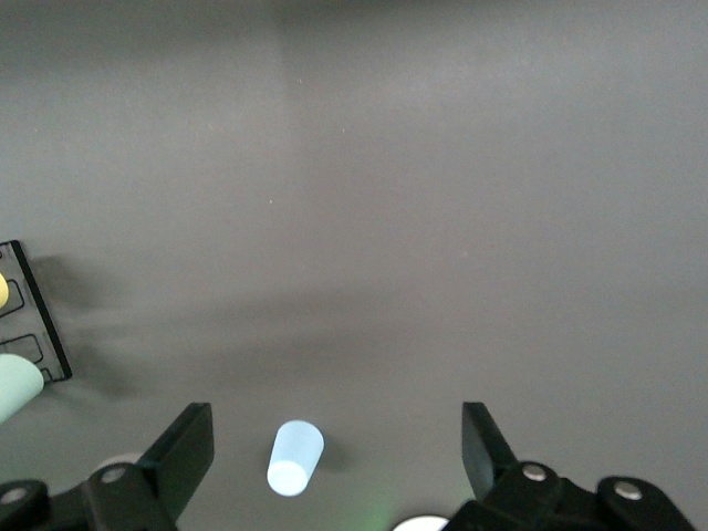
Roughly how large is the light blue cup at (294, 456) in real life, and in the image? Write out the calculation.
Physical size ≈ 10.7 cm
Edges: (282, 495), (306, 422)
Size in pixels = √((306 - 282)² + (495 - 422)²) = 77 px
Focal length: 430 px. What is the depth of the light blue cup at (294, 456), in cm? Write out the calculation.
Depth = focal length · physical size / size in pixels = 430 · 10.7 / 77 = 59.8 cm
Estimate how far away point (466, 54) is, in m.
0.512
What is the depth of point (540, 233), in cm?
56.0
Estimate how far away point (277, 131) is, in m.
0.553
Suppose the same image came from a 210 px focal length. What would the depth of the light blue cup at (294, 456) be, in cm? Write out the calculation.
Depth = focal length · physical size / size in pixels = 210 · 10.7 / 77 = 29.2 cm
